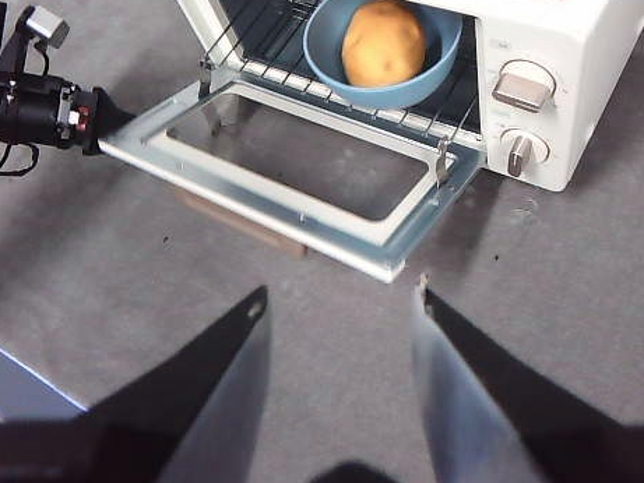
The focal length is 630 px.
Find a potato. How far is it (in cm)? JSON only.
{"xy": [384, 42], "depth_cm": 46.9}
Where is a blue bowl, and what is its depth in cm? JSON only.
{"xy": [432, 78], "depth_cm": 45.5}
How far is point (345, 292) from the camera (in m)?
0.526
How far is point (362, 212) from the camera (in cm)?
56.4
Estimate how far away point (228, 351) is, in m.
0.098
